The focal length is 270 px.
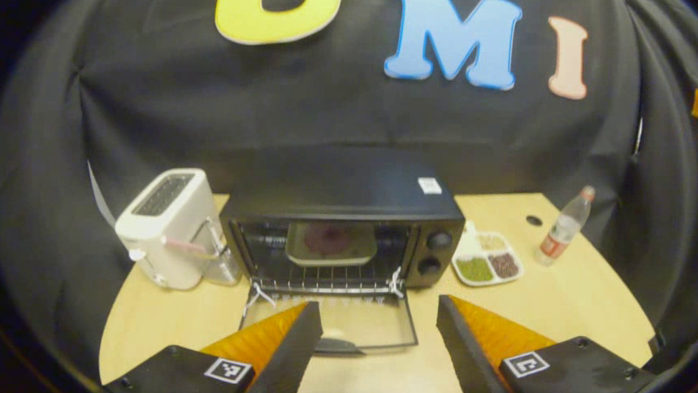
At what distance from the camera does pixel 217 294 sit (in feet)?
1.365

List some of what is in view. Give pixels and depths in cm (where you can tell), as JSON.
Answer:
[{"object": "electric oven", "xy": [341, 231]}, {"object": "door handle", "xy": [335, 346], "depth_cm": 32.0}]

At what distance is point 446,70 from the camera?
1.675ft

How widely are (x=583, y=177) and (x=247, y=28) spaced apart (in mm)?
1147

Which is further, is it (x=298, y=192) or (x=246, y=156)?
(x=246, y=156)

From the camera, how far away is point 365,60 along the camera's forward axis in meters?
0.501

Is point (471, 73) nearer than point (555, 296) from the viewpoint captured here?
No

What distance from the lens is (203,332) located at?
0.338m

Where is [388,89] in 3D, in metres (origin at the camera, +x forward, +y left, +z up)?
(0.543, -0.086, 0.279)

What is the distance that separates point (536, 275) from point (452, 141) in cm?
42.9

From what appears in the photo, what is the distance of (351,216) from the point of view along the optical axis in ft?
1.087

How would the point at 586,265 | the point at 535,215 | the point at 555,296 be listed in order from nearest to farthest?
the point at 555,296, the point at 586,265, the point at 535,215

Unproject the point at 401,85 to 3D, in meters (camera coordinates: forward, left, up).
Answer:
(0.537, -0.117, 0.288)

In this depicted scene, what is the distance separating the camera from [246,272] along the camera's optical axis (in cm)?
40.1

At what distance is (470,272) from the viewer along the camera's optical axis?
1.459 feet

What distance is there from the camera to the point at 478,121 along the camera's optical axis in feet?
1.919

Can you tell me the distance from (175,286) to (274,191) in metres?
0.313

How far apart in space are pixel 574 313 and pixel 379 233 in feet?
1.487
